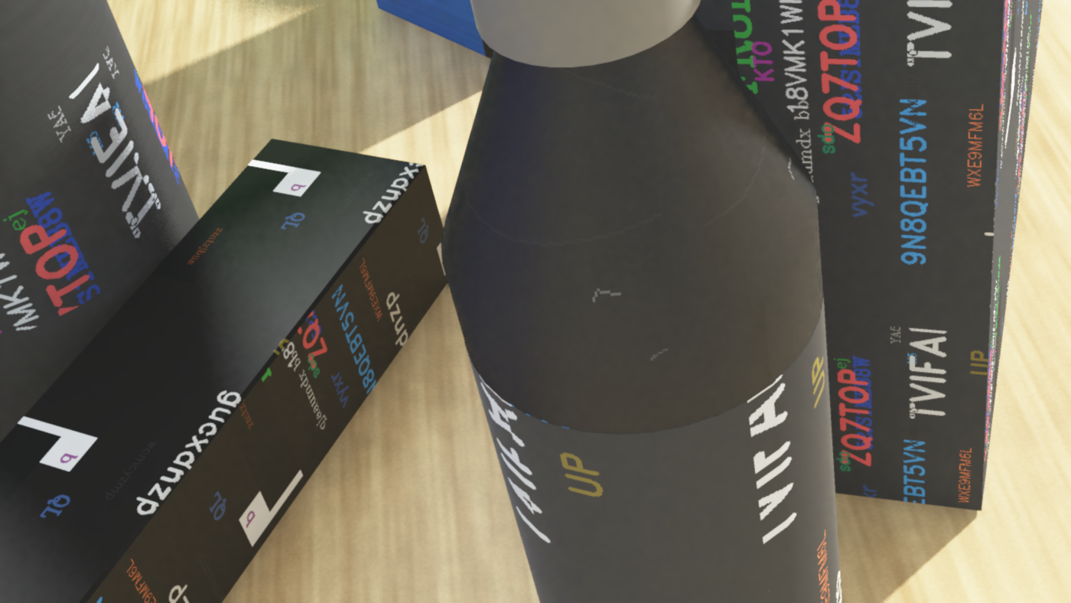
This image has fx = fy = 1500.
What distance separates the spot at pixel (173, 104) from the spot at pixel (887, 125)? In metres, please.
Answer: 0.290
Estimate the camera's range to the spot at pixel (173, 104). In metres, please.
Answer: 0.480
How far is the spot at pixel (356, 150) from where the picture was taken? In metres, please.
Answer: 0.444
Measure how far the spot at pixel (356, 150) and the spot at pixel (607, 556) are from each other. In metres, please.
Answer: 0.236
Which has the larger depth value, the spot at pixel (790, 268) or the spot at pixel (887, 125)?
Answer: spot at pixel (887, 125)
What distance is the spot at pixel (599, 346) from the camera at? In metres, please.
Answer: 0.201
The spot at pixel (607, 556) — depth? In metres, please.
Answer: 0.234
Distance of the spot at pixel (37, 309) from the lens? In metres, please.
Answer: 0.344
